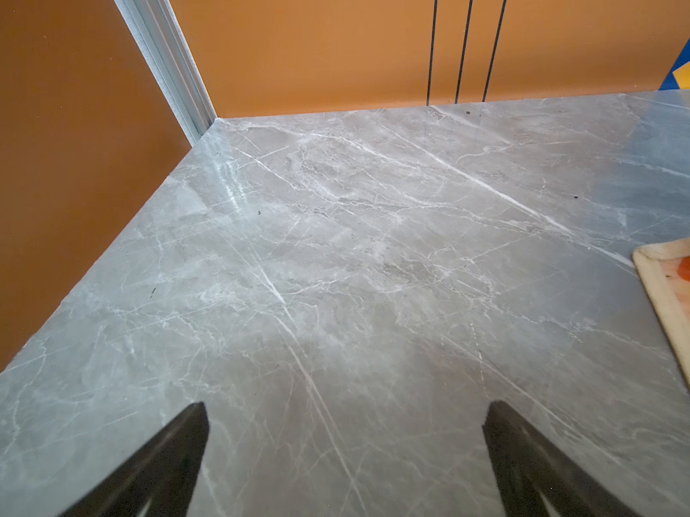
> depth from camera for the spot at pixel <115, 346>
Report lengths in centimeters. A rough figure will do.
~20 cm
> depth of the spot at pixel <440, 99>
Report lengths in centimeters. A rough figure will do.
~39 cm
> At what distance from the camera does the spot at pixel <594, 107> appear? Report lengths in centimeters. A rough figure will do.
~31 cm
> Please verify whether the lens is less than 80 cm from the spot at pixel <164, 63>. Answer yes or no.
yes
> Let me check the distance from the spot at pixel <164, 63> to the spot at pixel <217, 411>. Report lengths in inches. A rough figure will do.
~16 in
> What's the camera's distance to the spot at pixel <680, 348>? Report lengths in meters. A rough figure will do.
~0.15 m
